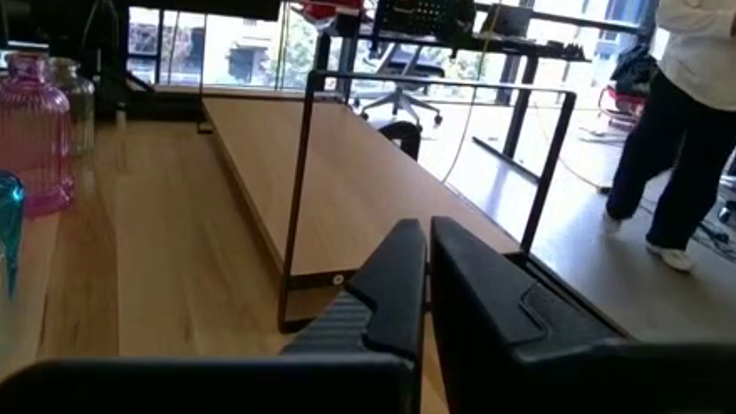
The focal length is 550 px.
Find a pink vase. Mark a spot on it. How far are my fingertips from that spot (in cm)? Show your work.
Where the fingertips would meet: pixel (426, 241), depth ≈ 10.9 cm
Pink vase: pixel (25, 114), depth ≈ 40.6 cm
Forward = object depth - fingertip depth = 40.6 - 10.9 = 29.7 cm
Right of the fingertips ≈ -27.2 cm
Down from the fingertips ≈ -4.4 cm
Straight-line distance = sqrt(forward^2 + right^2 + down^2) = sqrt(29.7^2 + (-27.2)^2 + (-4.4)^2) = 40.5 cm
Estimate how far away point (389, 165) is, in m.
0.584
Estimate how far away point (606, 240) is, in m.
2.732
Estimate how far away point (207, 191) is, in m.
0.548
